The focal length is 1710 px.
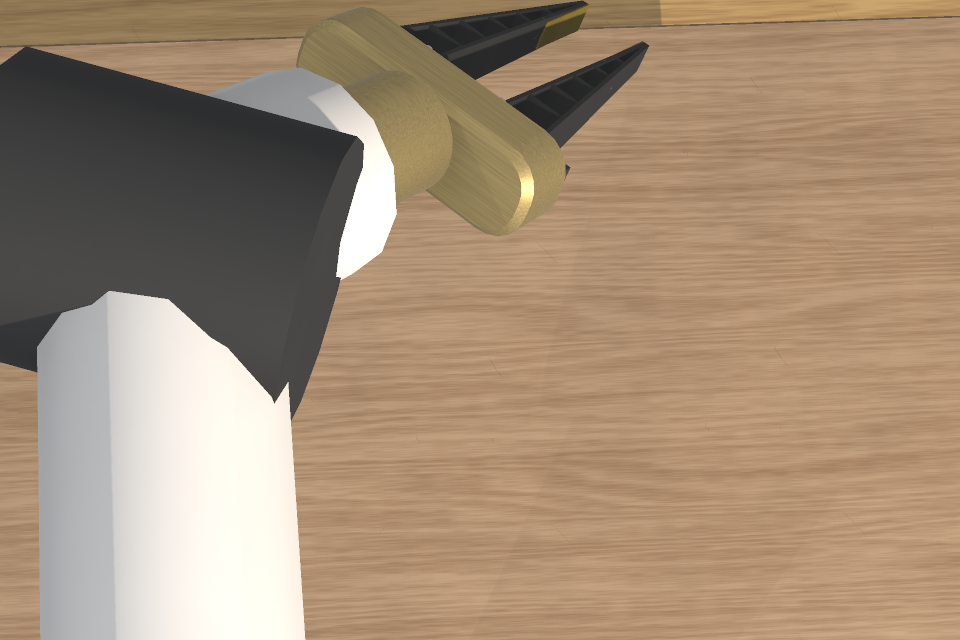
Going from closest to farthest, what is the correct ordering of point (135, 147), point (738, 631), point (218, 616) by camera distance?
point (218, 616)
point (135, 147)
point (738, 631)

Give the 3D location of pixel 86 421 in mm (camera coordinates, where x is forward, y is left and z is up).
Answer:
(444, 102, -26)

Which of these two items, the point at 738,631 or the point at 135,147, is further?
the point at 738,631

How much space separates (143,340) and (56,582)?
6.6 cm

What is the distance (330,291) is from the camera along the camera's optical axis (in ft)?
1.71

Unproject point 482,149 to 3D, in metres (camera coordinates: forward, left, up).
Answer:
(0.572, -0.001, 0.057)

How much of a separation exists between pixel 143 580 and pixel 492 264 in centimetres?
59.3

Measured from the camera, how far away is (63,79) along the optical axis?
1.542 ft

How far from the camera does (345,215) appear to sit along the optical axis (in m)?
0.51

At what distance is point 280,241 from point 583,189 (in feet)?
1.90

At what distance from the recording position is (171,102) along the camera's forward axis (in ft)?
1.55

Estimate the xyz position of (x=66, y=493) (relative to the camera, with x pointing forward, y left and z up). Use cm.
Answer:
(44.0, 10.7, -4.5)

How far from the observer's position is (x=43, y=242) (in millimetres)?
452

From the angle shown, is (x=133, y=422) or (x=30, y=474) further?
(x=30, y=474)

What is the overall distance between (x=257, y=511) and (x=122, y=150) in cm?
10.3

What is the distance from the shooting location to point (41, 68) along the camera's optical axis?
0.47 meters

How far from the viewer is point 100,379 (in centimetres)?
44.6

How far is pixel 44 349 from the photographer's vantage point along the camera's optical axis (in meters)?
0.46

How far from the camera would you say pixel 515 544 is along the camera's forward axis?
0.97 metres

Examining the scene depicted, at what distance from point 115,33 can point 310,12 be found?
0.23 m

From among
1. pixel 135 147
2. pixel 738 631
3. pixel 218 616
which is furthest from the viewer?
pixel 738 631

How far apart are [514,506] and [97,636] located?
22.10 inches
